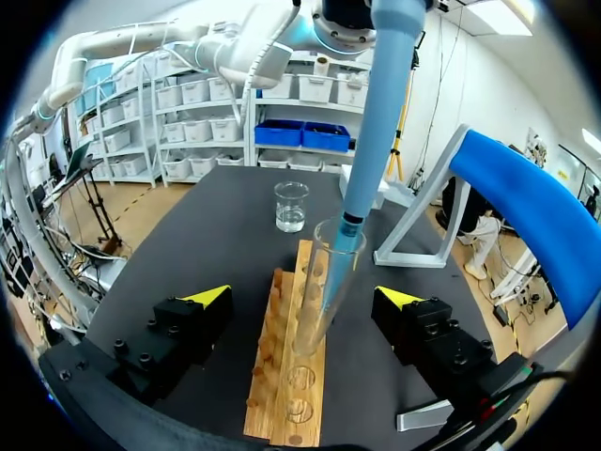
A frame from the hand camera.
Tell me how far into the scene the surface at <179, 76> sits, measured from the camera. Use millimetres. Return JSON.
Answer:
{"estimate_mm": 1585}
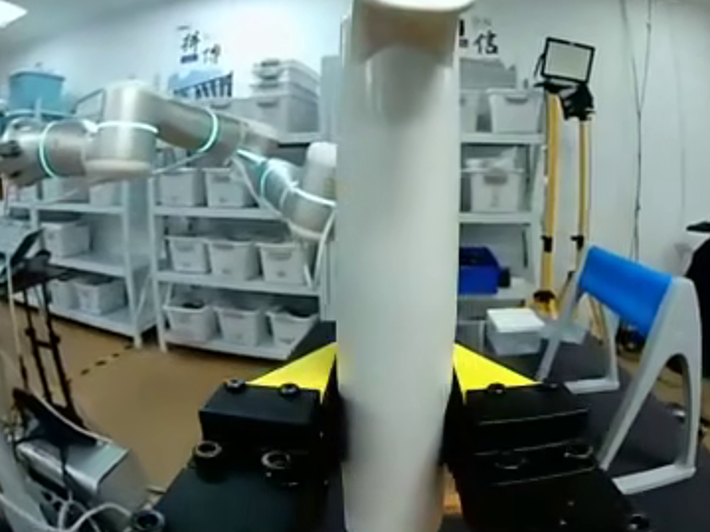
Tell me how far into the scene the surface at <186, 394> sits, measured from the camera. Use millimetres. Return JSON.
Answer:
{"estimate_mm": 2097}
